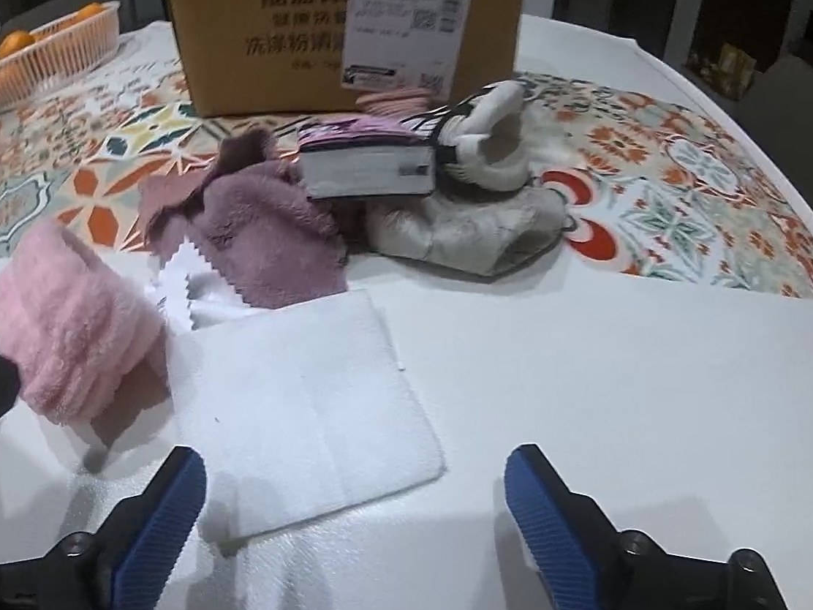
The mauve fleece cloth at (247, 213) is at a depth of 19.3 centimeters.
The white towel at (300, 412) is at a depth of 14.9 centimeters.
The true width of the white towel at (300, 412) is 8.1 centimeters.
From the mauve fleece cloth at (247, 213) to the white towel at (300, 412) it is 9.5 centimeters.
